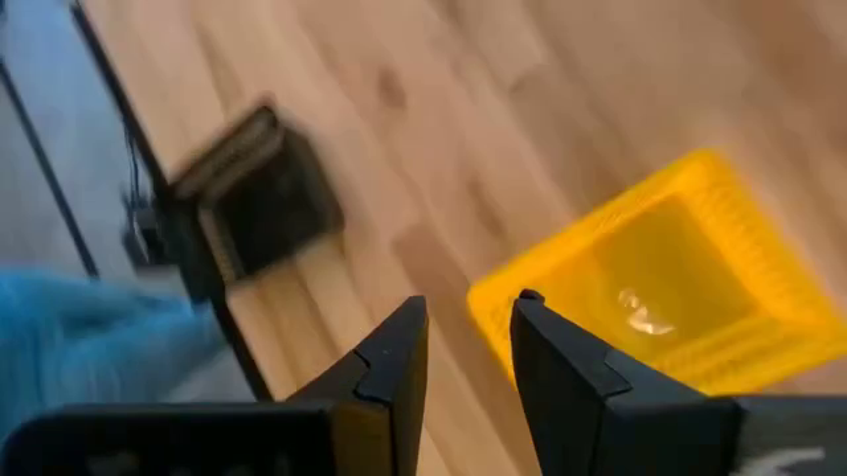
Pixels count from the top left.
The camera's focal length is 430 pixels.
how far sideways is the yellow basket at pixel <675, 275> from the tool tip
[centimetres] A rough figure will do. Positive means right.

14

From where this photo was taken, how far away is the yellow basket at pixel <675, 275>? [centimetres] A rough figure will do.

27

